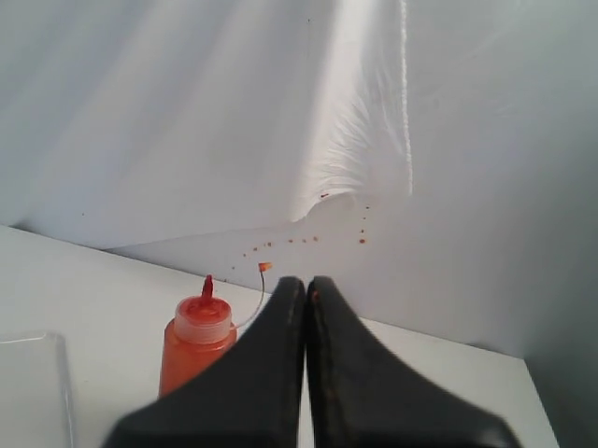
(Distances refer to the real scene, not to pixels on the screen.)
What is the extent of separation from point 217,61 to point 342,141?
0.769ft

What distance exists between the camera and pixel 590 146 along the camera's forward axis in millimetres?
650

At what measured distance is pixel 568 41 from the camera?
0.617 metres

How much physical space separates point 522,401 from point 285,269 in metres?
0.415

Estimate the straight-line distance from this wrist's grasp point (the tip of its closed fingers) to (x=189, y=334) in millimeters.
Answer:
337

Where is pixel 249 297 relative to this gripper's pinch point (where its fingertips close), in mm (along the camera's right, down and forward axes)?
(-87, 129, 697)

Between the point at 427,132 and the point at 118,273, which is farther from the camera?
the point at 118,273

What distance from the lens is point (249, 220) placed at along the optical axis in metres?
0.795

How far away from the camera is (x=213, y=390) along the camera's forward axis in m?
0.065

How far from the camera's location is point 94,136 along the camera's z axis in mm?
821

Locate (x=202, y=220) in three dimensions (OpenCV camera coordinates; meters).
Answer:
(-0.172, 0.027, 0.824)

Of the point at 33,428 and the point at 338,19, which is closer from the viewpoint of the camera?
the point at 33,428

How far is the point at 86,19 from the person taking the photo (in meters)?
0.758

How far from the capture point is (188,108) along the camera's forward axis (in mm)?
762

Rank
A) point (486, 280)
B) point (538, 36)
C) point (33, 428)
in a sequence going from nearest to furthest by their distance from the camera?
point (33, 428) < point (538, 36) < point (486, 280)

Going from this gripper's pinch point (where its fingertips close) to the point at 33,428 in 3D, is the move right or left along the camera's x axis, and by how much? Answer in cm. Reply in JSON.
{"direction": "left", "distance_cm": 28.0}

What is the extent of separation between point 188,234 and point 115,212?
146 mm

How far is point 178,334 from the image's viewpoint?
43.5cm

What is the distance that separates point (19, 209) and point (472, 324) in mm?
870

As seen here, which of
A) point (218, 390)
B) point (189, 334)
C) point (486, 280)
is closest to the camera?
point (218, 390)

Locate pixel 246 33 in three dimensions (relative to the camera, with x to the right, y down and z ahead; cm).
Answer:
(-7.9, -26.1, 69.9)

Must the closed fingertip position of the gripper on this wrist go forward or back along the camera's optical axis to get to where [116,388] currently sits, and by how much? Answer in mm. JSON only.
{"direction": "forward", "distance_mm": 442}

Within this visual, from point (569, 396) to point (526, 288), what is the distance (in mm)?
204

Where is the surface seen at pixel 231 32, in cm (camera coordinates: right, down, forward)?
(-10.2, -26.5, 70.6)

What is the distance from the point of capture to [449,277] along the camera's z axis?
29.96 inches

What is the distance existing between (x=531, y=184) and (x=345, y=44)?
342 millimetres

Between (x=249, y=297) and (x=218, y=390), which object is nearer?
(x=218, y=390)
